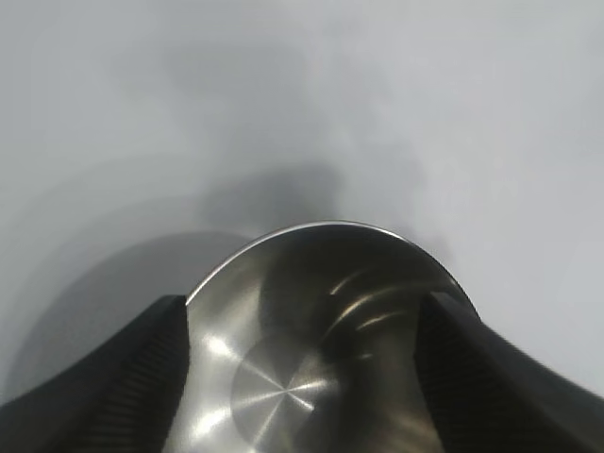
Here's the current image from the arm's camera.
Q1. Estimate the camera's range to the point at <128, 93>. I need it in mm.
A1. Its depth is about 337 millimeters.

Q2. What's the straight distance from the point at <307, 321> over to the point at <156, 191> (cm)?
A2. Just about 13.6 centimeters.

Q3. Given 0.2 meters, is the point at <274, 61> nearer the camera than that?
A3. No

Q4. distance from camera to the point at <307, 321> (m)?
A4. I'd say 0.316 meters.

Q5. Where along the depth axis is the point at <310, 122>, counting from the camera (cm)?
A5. I'd estimate 37.8 centimeters.

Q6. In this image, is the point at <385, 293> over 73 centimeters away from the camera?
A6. No

